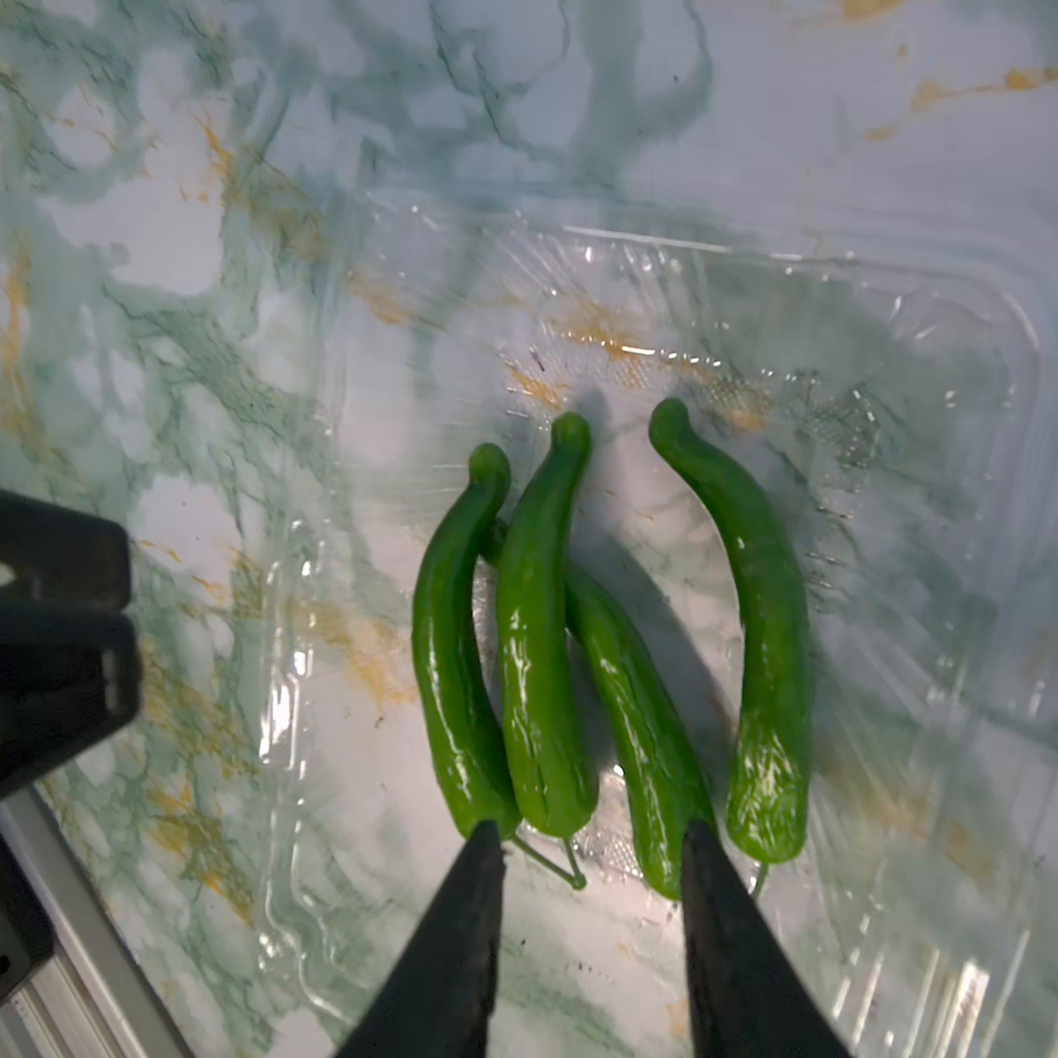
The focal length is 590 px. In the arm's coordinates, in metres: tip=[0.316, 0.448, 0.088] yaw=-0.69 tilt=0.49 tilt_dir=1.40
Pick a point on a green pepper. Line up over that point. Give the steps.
Green pepper: pixel (773, 740)
Spot straight below the gripper: (626, 729)
Offset right in the image: about 0.034 m
Offset up in the image: about 0.002 m
Image right, in the arm's axes = (cos(yaw), sin(yaw)) = (cos(-0.69), sin(-0.69)) = (0.771, -0.637)
Image up, in the arm's axes = (-sin(yaw), cos(yaw)) = (0.637, 0.771)
Move = offset right * image right + offset up * image up = 0.034 * (0.771, -0.637) + 0.002 * (0.637, 0.771) = (0.027, -0.020) m
New position = tip + move = (0.316, 0.448) + (0.027, -0.020) = (0.343, 0.428) m
Length of the move = sqrt(0.027^2 + (-0.020)^2) = 0.034 m
Lined up to begin with (within 0.02 m)? 0.034 >= 0.02, so no
